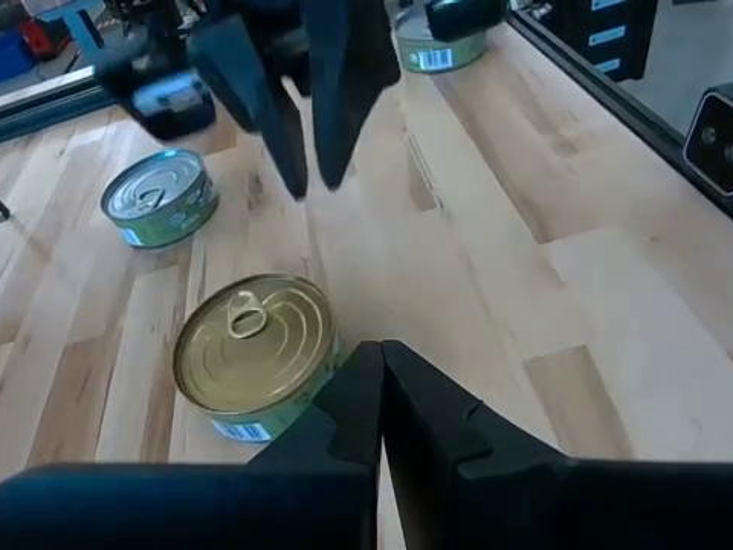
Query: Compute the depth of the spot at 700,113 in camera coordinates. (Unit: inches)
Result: 10.7 in
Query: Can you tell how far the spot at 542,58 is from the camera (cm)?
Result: 42.8 cm
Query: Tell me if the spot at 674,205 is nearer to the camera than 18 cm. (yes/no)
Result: no
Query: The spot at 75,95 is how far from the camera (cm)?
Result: 59.5 cm
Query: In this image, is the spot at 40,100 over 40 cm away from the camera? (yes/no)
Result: yes
